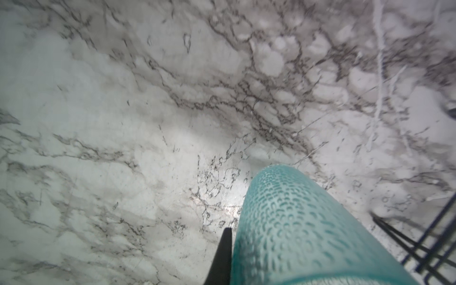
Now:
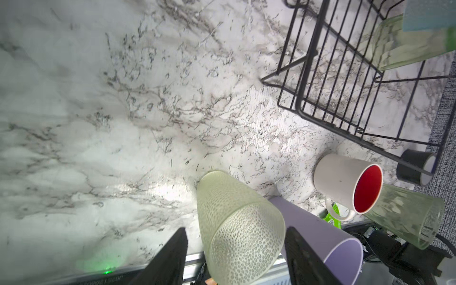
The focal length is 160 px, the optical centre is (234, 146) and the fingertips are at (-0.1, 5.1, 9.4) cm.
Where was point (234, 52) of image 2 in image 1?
[337, 176]
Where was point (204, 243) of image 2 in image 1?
out of view
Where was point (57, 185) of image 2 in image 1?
[137, 270]
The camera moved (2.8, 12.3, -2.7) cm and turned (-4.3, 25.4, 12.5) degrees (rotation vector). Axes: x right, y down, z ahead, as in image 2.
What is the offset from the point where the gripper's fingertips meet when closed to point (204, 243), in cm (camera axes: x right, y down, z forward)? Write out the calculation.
Match in image 1: out of view, so can't triangulate
Estimated depth: about 13.8 cm
Right of the camera: about -2.6 cm
Down from the camera: about 7.8 cm
Offset = (right, down, depth) - fingertips = (-2.6, 7.8, 13.8) - (-0.1, 5.1, 9.4) = (-2.5, 2.7, 4.4) cm
If I closed now, would that point be between the fingertips? no
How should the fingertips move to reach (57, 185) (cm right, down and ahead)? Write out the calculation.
Match in image 1: (137, 270)
Lens distortion: small
Corrected for the turn = (137, 270) rotated by (4.3, -25.4, -12.5) degrees = (57, 333)
Disparity in y = 333 - 185 = 148 px
Pixels from centre = 333 - 146 = 187 px
Depth = (focal length * move down - pixels from centre * move ahead) / disparity = (160 * 12.3 - 187 * (-2.7)) / 148 = (1968 - (-504.9)) / 148 = 2472.9 / 148 = 16.7 cm
Right of the camera: about -18.7 cm
Down from the camera: about 3.9 cm
Offset = (right, down, depth) - fingertips = (-18.7, 3.9, 16.7) - (-0.1, 5.1, 9.4) = (-18.6, -1.2, 7.3) cm
If I closed now, would that point be between the fingertips? no
